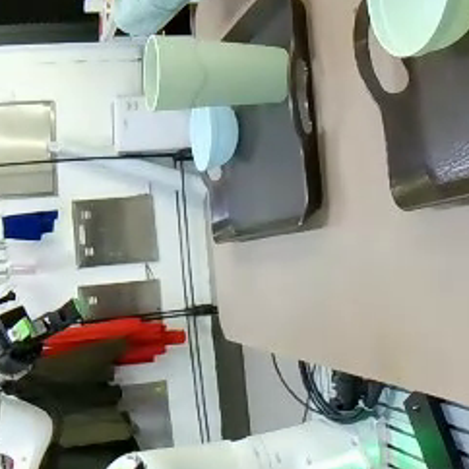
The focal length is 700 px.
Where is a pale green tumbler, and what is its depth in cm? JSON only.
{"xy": [192, 72], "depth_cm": 72.4}
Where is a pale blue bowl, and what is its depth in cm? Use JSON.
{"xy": [214, 125], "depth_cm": 92.3}
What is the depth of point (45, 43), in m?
3.929
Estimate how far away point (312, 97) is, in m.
0.749
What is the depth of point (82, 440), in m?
3.838
